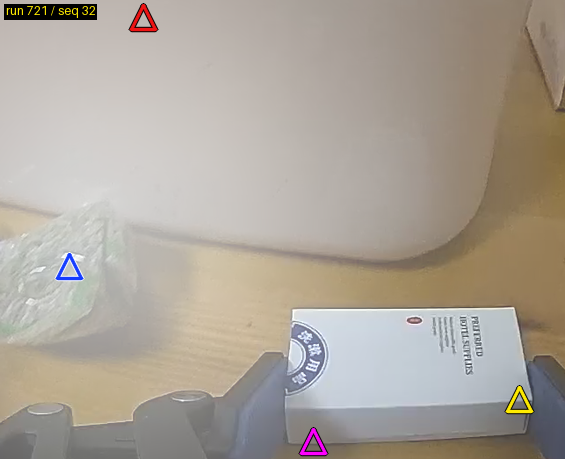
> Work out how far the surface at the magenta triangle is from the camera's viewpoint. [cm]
14.3 cm.
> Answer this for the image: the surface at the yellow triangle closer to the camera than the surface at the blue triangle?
yes
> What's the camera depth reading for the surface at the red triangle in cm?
The surface at the red triangle sits about 14.2 cm away.
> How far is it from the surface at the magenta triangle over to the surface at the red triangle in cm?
Estimated: 10.2 cm.
